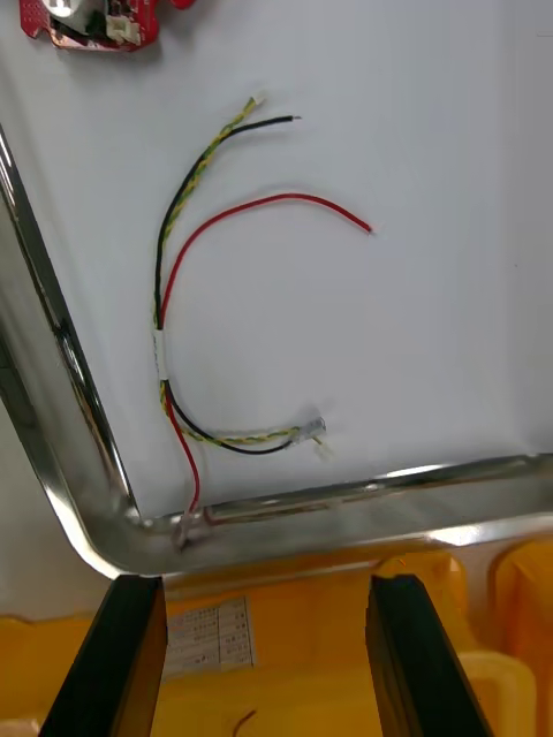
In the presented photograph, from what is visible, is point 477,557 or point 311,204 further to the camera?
point 477,557

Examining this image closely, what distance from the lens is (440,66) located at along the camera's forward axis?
161 mm

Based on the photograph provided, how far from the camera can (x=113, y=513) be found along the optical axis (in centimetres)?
21.4

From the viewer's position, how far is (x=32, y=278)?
0.18 metres

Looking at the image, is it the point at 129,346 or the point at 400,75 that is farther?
the point at 129,346

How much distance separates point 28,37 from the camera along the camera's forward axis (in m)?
0.16

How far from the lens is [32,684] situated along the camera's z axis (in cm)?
21.8

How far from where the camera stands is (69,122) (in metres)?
0.17

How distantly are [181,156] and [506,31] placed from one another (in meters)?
0.12

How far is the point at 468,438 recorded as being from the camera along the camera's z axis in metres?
0.21

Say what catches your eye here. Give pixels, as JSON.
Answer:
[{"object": "cable", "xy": [169, 289]}]

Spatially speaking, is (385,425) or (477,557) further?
(477,557)

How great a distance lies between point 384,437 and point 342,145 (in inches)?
5.03

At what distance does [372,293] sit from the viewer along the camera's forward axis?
191 mm

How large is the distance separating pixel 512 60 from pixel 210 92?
0.357ft

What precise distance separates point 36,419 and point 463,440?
0.626 feet

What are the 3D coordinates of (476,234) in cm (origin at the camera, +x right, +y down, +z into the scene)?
(8.4, -5.4, 18.2)

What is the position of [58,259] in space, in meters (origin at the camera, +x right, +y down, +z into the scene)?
(-0.087, -0.045, 0.189)
